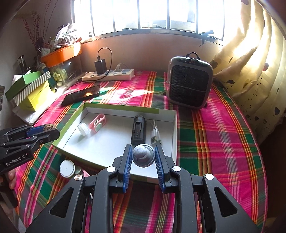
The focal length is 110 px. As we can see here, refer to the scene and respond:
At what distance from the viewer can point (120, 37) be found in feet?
1.465

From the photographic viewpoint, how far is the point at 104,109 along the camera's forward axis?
270 mm

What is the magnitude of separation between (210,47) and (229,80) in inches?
7.01

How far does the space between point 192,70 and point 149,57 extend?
1.141 feet

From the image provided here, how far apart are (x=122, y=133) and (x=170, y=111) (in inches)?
4.48

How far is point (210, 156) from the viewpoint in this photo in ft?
0.602

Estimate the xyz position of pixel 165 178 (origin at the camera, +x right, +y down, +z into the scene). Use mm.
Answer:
(17, 42, 70)

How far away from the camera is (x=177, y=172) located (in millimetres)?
72

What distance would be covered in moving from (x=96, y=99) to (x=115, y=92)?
67mm

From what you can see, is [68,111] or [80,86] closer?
[68,111]

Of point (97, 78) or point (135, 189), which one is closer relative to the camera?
point (135, 189)

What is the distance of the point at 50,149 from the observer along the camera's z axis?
20.5 cm

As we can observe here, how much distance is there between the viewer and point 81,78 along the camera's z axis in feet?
1.669

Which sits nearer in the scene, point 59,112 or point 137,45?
point 59,112

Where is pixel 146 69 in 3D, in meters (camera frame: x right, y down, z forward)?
(0.024, -0.266, 0.535)

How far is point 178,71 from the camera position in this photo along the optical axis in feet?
0.769

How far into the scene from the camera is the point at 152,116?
252 mm
